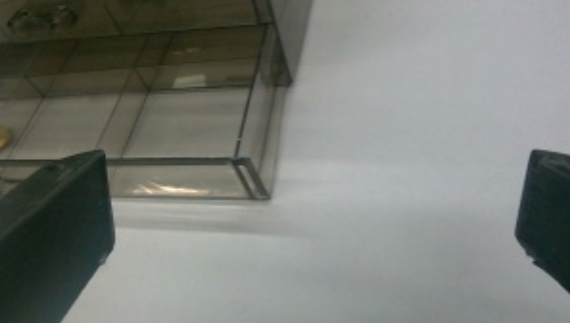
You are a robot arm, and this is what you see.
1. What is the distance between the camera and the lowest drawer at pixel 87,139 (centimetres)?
21.7 centimetres
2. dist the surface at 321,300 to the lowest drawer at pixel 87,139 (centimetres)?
14.9 centimetres
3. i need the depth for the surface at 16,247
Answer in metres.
0.061 metres
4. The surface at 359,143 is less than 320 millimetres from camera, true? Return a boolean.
true
